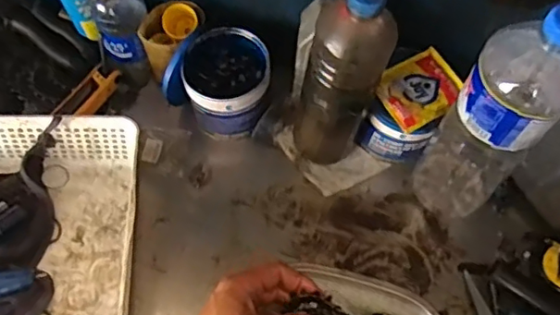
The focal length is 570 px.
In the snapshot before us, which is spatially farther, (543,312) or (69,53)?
(69,53)

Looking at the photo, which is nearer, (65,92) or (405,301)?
(405,301)

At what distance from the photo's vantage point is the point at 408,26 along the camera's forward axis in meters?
0.63

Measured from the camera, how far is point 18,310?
574mm

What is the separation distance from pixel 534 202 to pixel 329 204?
0.768ft

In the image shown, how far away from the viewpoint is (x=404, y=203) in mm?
677

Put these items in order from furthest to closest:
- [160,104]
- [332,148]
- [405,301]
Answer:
1. [160,104]
2. [332,148]
3. [405,301]

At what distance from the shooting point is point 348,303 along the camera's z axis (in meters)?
0.60

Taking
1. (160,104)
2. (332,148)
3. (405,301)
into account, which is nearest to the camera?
(405,301)

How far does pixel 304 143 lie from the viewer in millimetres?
668

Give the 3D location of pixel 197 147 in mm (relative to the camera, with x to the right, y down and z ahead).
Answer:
(-103, -13, 706)

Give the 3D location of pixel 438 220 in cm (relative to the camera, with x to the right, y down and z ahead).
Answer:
(18.7, 7.4, 67.2)

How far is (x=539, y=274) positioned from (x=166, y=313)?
1.347 feet

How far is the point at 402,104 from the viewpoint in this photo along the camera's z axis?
62.1cm

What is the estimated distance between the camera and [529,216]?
0.67 metres

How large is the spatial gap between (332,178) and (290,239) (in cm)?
9.0

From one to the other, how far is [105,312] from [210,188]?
18.2 centimetres

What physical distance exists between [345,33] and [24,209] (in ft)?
1.33

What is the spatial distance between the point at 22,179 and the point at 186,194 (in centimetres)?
18.5

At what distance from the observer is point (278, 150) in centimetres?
70.7

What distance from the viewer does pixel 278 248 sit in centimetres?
64.6

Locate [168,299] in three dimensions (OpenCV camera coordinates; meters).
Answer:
(-0.122, 0.155, 0.616)

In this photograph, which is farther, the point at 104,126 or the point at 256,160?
the point at 256,160
